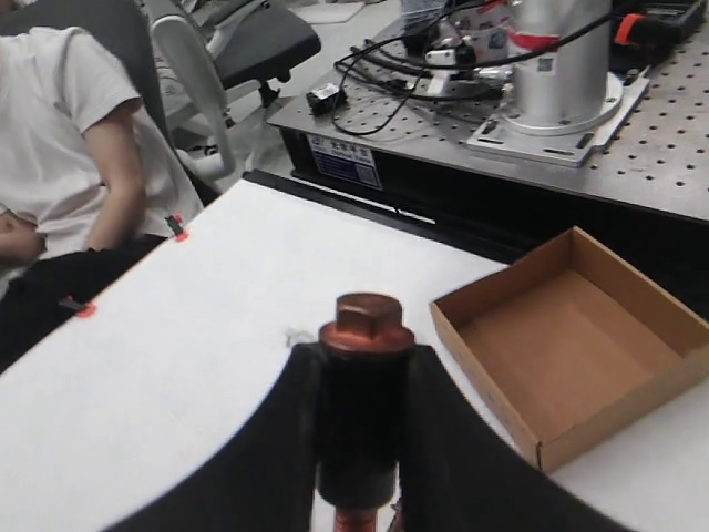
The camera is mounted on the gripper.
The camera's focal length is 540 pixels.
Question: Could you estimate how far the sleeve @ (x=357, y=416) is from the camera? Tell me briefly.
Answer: Approximately 103 millimetres.

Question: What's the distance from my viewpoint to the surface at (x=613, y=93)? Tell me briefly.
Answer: The surface at (x=613, y=93) sits about 558 millimetres away.

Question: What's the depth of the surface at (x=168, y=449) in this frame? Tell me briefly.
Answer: Its depth is about 481 millimetres.

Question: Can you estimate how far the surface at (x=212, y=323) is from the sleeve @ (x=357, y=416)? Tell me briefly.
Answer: Straight line: 508 millimetres.

